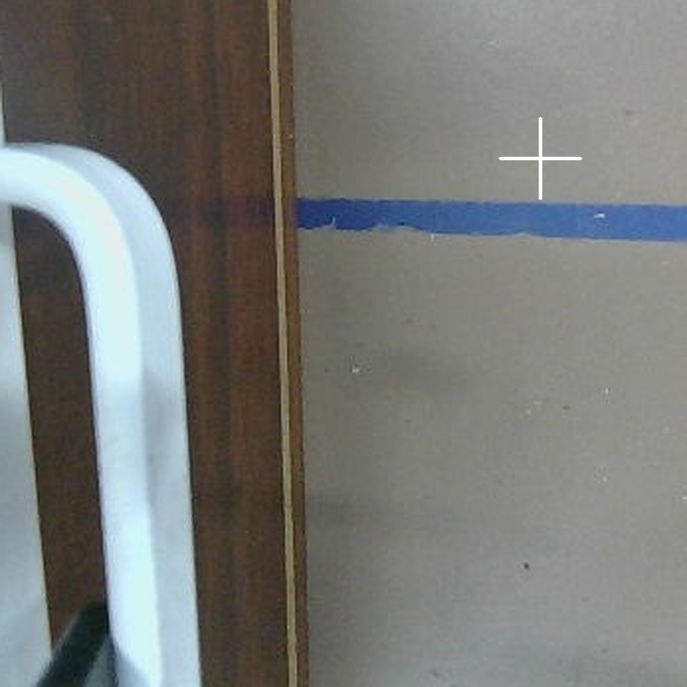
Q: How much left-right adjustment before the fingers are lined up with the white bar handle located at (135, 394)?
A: left 39 mm
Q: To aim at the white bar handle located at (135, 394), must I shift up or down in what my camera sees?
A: up
